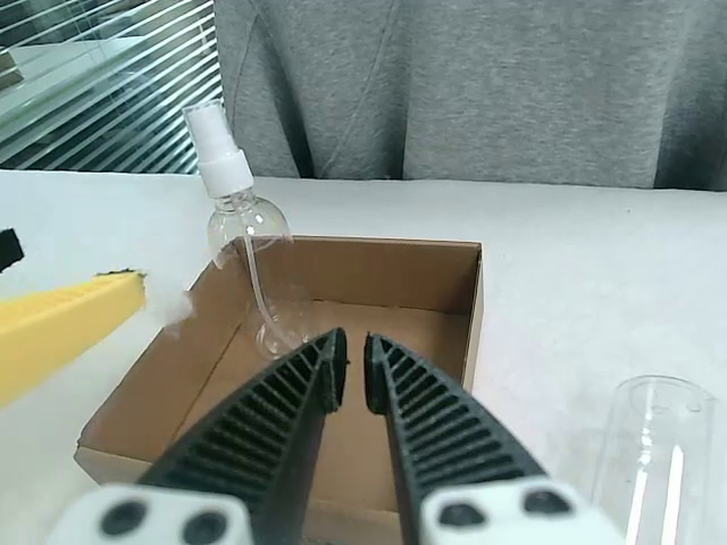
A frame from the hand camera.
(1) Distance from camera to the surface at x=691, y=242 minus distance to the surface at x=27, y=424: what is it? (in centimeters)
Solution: 6.3 cm
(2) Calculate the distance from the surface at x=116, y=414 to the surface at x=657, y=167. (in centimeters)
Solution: 46.8 cm
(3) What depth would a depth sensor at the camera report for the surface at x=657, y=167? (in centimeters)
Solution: 46.3 cm
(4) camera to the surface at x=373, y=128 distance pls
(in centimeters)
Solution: 50.8 cm
